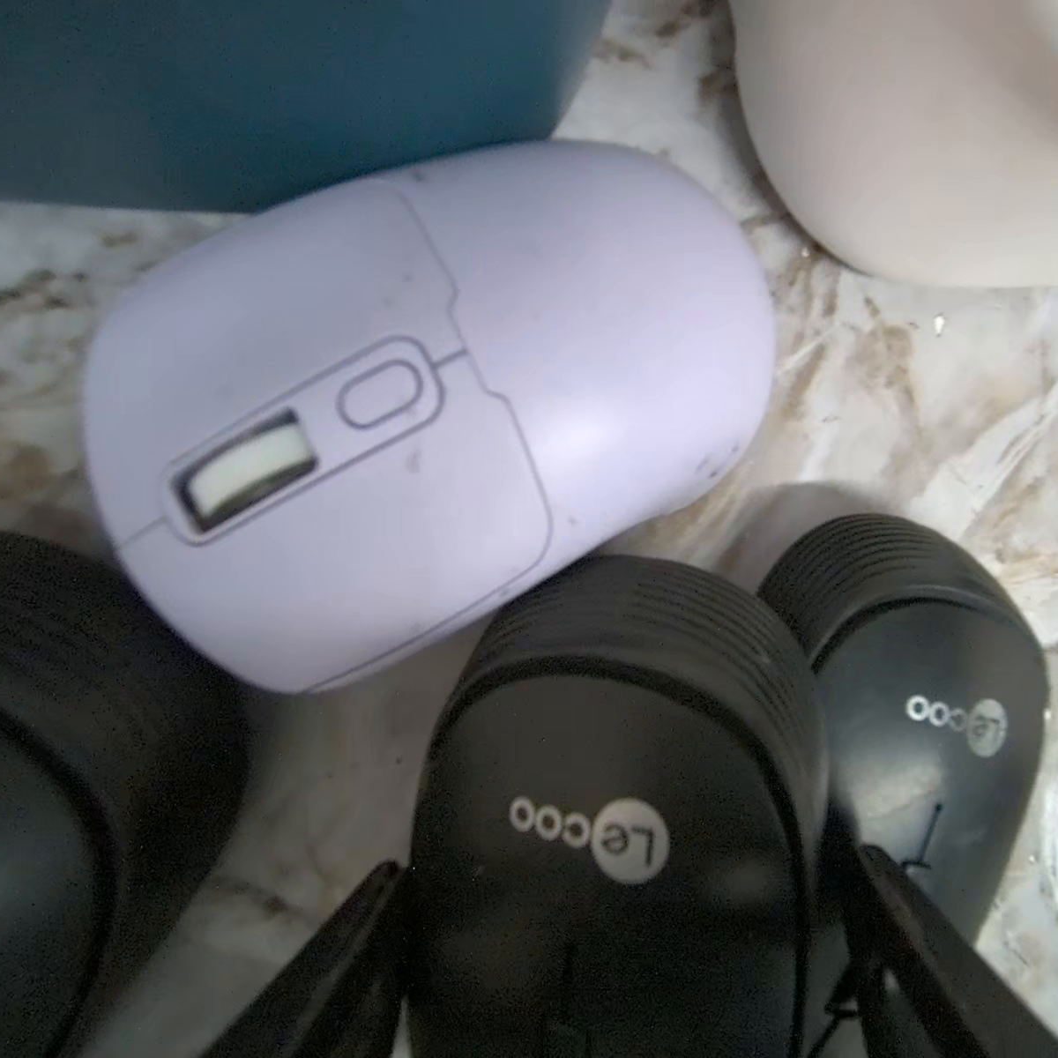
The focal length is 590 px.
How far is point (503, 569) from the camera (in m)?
0.079
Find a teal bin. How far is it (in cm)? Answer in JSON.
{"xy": [160, 104], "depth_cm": 6.8}
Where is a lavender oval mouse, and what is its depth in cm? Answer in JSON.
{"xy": [454, 365], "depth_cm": 7.1}
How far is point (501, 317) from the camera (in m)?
0.072
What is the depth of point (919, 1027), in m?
0.074
